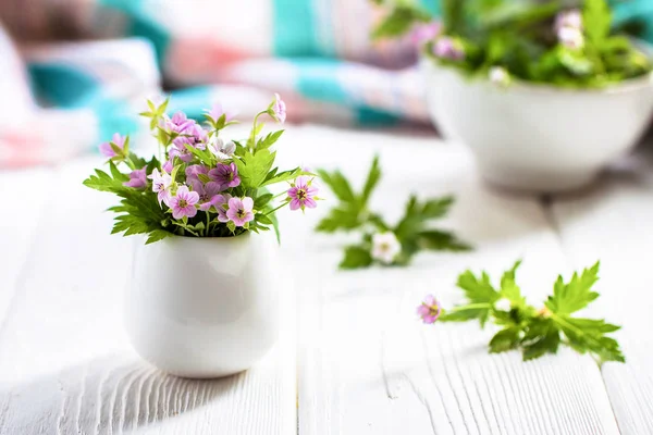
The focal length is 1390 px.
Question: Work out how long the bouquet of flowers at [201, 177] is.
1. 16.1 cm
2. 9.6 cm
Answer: 2

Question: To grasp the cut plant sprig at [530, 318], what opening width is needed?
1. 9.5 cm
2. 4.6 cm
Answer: 2

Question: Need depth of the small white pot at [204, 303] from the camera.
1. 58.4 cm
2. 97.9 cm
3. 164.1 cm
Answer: 1

